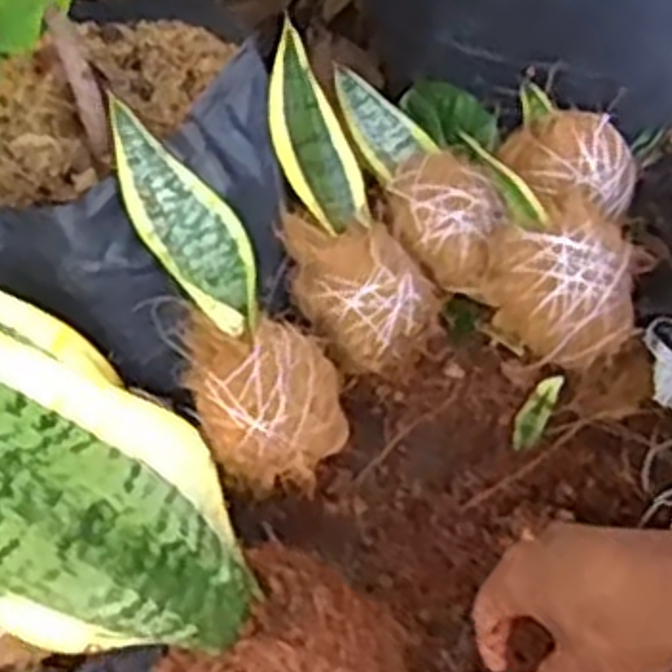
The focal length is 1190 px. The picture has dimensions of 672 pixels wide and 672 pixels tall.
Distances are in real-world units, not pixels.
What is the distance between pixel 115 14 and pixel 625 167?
1.190 ft

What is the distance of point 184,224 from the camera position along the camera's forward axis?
68.8cm

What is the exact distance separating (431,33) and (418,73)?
48 millimetres

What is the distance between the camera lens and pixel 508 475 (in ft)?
2.390

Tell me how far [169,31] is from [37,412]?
0.533 m

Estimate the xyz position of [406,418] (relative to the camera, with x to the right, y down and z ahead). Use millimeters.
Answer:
(45, 51, 763)

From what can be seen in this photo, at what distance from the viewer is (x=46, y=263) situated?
2.242ft

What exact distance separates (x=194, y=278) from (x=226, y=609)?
325 millimetres

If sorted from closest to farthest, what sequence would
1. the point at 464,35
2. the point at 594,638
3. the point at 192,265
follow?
the point at 594,638 → the point at 192,265 → the point at 464,35

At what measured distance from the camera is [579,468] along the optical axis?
2.362 feet

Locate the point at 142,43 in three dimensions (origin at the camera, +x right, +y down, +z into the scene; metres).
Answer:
(-0.131, -0.198, 0.788)

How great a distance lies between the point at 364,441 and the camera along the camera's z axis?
758 millimetres

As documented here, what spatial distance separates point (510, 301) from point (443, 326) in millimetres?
50

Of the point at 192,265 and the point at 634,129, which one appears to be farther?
the point at 634,129

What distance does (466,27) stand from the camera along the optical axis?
29.95 inches

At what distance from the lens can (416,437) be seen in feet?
2.493

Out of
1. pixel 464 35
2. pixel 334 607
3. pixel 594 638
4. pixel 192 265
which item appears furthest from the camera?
pixel 464 35

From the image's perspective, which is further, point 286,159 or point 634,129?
point 634,129

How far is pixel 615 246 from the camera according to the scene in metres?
0.730

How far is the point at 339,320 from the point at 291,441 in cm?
8.3

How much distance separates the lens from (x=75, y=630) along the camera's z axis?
36.0 cm

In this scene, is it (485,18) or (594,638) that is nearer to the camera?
(594,638)

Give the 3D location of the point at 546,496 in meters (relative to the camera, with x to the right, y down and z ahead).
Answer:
(0.126, 0.094, 0.718)
